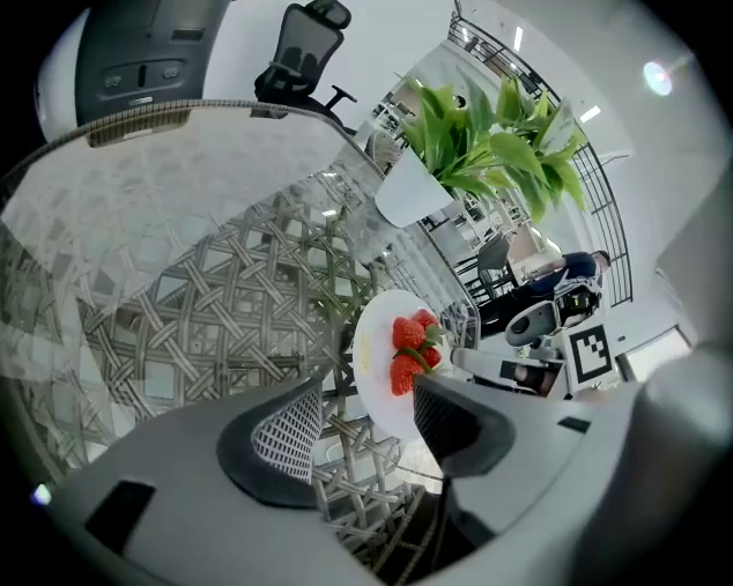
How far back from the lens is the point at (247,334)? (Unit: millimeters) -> The depth of the point at (247,334) is 109mm.
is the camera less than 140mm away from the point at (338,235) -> no
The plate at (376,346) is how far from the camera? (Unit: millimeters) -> Measured from the camera, the plate at (376,346) is 147mm away.
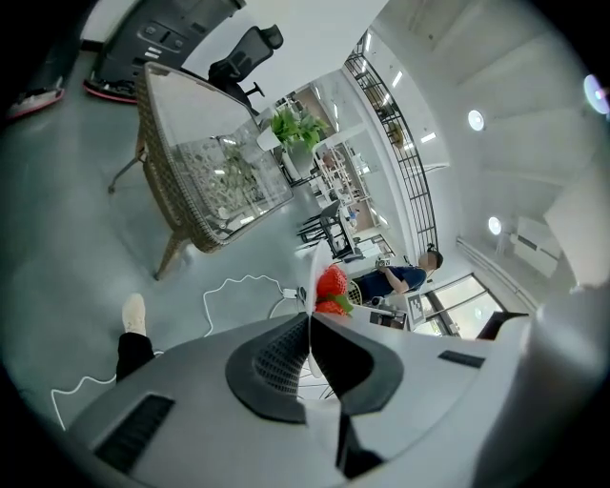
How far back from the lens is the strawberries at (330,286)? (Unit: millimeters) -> The depth of the strawberries at (330,286) is 137mm.
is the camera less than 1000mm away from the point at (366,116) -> no
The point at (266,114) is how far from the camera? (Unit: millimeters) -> Measured from the camera, the point at (266,114) is 2705mm away.
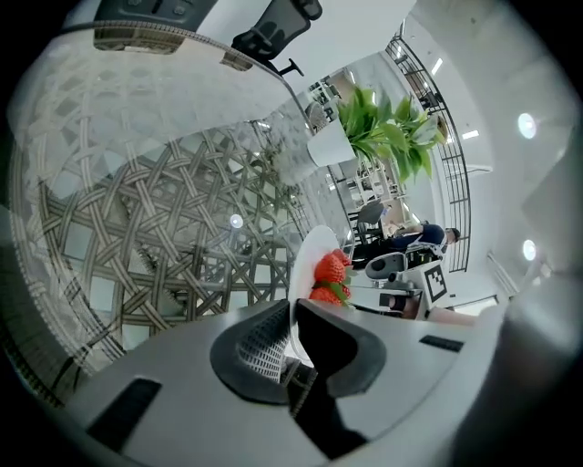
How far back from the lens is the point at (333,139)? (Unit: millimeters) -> The depth of the point at (333,139) is 263mm.
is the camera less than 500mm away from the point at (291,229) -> yes
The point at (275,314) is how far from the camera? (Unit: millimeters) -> Measured from the camera, the point at (275,314) is 82mm away.
